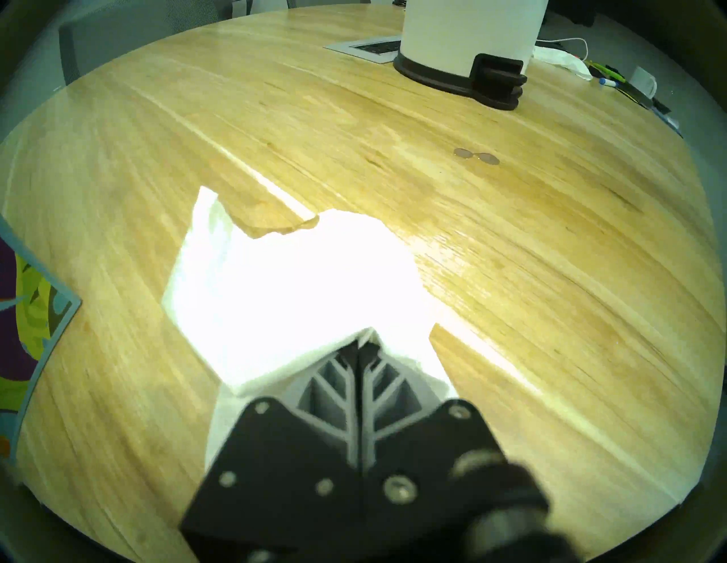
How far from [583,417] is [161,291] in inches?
8.31

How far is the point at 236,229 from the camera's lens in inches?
6.12

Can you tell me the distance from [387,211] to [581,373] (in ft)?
0.451

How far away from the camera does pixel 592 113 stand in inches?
13.83

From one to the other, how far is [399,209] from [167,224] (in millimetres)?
144

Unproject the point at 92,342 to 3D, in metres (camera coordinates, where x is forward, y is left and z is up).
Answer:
(0.110, 0.130, -0.031)

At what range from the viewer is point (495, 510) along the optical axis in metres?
0.043

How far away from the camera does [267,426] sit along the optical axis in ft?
0.220

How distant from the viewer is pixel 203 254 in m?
0.140

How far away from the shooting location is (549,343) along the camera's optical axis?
0.128m

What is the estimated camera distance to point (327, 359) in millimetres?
100

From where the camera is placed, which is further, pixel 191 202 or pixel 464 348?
pixel 191 202

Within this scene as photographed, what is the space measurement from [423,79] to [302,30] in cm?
35.6

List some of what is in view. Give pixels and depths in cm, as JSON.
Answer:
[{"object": "spill", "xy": [487, 159], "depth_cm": 21.9}, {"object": "tissue", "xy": [284, 283], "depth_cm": 12.9}]

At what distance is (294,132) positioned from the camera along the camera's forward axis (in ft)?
0.721

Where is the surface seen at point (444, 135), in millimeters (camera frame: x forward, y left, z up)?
(236, -73, 129)

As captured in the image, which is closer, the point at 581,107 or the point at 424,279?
the point at 424,279

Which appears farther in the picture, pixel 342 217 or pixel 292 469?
pixel 342 217
